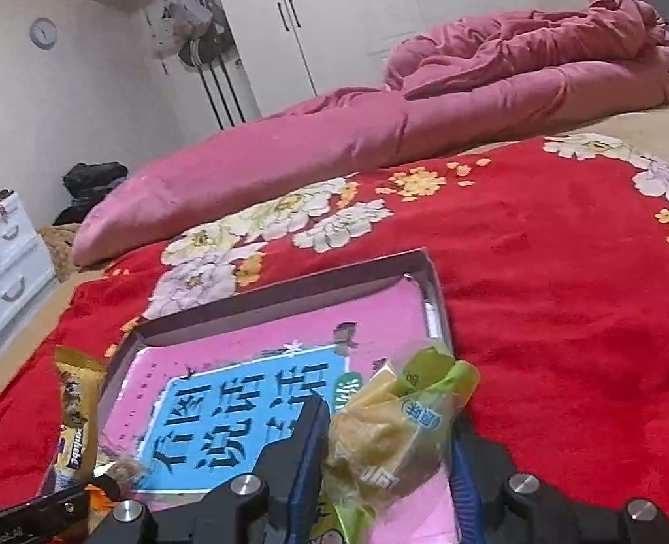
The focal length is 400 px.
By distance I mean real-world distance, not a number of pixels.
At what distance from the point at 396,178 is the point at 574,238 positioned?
0.909ft

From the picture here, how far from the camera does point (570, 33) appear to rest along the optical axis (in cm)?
62.7

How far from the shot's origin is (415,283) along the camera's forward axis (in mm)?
303

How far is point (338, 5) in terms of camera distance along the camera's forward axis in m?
2.19

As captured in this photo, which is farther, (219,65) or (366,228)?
(219,65)

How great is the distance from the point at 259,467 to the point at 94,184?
2441mm

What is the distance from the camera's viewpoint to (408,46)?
2.913 feet

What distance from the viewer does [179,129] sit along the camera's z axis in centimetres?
327.9

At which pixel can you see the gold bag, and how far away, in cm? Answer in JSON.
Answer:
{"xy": [74, 416], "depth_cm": 18.9}

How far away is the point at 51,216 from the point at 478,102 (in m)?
2.28

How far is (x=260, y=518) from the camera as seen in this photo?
70mm

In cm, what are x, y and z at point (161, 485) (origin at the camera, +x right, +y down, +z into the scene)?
(-12.4, 14.1, 22.9)

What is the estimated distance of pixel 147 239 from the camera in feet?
2.37

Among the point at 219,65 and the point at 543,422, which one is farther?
the point at 219,65

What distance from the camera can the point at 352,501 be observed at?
3.62 inches

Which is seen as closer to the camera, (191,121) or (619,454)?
(619,454)

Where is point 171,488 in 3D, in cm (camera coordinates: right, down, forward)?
(-11.4, 14.0, 22.4)

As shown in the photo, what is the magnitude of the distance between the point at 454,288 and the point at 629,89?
2.431 ft
